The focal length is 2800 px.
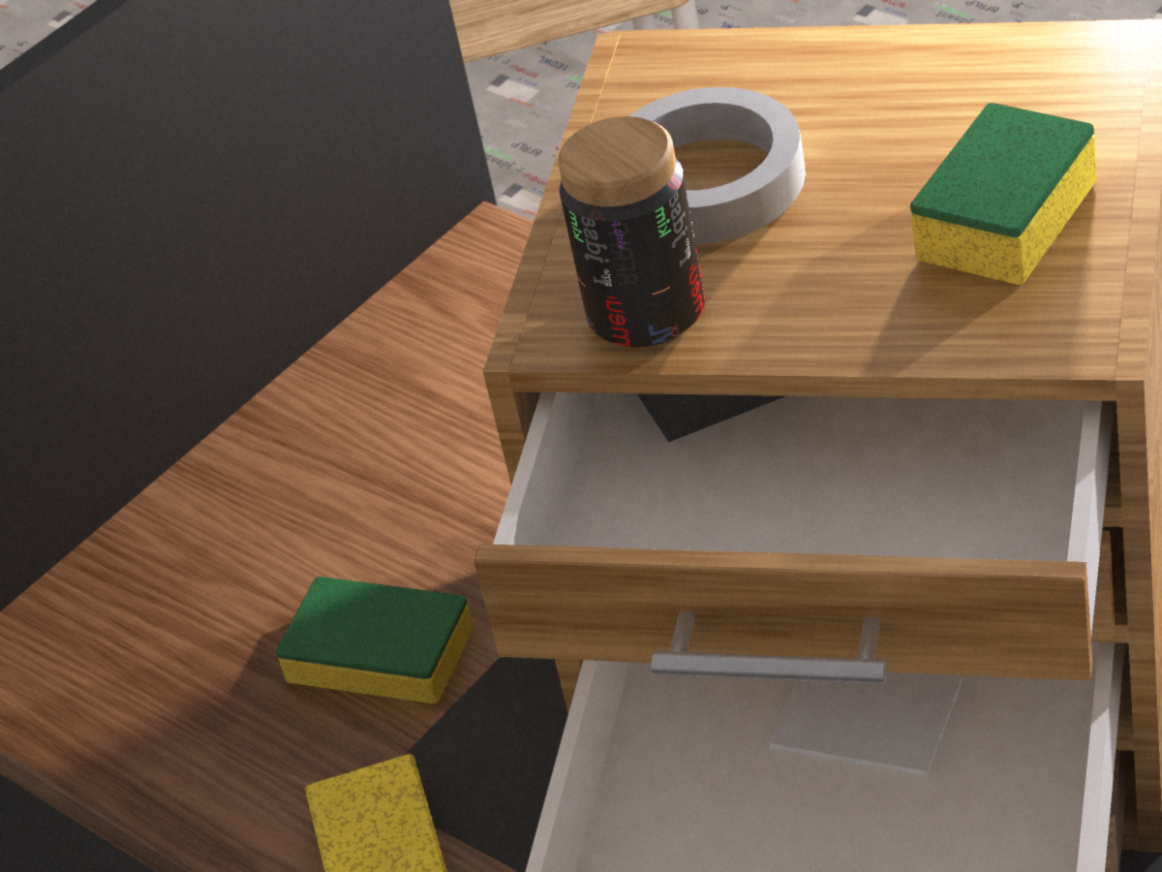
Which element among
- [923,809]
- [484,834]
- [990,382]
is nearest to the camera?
[990,382]

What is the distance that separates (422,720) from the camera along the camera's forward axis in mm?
1715

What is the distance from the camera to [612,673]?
1545mm

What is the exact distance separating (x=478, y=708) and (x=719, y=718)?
0.223 meters

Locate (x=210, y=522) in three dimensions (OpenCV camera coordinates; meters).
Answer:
(-0.249, 0.058, 1.881)

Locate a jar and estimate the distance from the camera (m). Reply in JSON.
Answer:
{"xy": [630, 232], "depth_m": 1.339}

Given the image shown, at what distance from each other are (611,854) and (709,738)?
9.2cm

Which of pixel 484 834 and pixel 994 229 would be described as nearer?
pixel 994 229

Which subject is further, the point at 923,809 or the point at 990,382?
the point at 923,809

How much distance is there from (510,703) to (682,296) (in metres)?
0.419

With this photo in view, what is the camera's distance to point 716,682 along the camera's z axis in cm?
156.0

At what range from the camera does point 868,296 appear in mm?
1395

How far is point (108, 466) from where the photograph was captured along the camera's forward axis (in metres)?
1.883

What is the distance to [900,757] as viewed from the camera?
149.4 cm

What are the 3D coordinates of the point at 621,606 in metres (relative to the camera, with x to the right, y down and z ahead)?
(0.019, 0.081, 1.325)

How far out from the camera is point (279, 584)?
1.825m

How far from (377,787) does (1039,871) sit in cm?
41.3

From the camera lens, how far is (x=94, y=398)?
6.069ft
